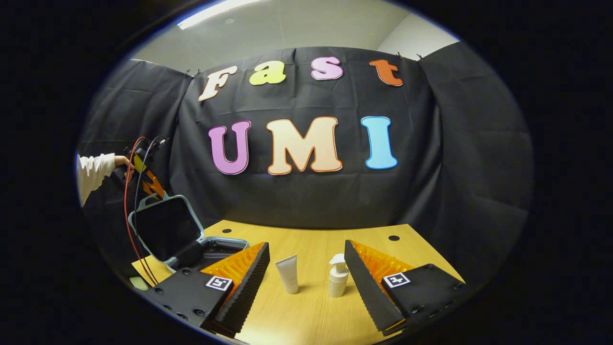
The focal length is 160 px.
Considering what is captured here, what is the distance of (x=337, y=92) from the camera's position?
735mm

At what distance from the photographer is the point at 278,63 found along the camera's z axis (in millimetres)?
734

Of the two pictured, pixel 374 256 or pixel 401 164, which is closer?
pixel 374 256

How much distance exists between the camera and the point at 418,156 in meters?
0.67

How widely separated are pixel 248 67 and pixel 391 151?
1.11 metres

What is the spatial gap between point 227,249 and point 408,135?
1.10 m

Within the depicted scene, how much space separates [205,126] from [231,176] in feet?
1.44

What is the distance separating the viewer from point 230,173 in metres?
0.80

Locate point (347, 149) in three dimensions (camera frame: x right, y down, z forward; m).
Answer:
(0.205, -0.160, 0.734)

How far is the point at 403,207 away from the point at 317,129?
2.231 feet

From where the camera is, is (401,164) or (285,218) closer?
(401,164)

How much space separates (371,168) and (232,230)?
0.86 metres

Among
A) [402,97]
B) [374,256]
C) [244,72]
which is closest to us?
[374,256]

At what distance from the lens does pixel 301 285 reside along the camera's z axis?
37.5cm

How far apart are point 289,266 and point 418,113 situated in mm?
1033

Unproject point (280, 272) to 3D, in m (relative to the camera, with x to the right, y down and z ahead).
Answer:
(-0.061, 0.259, 0.300)

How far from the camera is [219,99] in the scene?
2.534 feet

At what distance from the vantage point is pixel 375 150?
712 mm

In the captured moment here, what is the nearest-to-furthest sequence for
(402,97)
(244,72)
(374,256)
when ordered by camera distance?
1. (374,256)
2. (402,97)
3. (244,72)

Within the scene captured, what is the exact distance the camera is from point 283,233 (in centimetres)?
76.7

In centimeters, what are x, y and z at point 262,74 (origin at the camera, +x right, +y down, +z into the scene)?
(-28.5, -76.7, 75.1)

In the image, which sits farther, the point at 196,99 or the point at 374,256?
the point at 196,99

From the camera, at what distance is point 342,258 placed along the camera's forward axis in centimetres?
27.3
